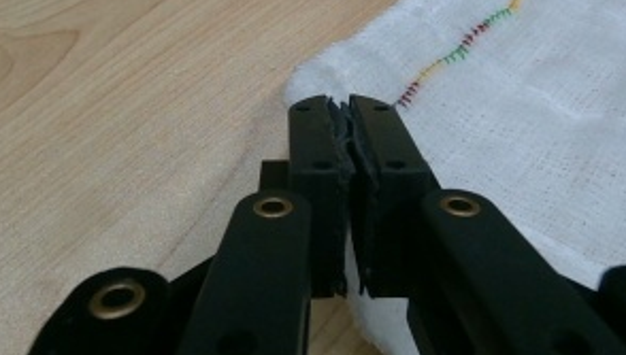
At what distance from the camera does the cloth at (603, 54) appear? 15.5 cm
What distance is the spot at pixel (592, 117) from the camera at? 14.3 cm
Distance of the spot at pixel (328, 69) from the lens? 12.8 cm
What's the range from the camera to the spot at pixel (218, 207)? 12.0 cm
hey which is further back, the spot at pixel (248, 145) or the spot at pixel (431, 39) The spot at pixel (431, 39)
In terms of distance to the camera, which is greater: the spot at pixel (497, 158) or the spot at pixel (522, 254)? The spot at pixel (497, 158)
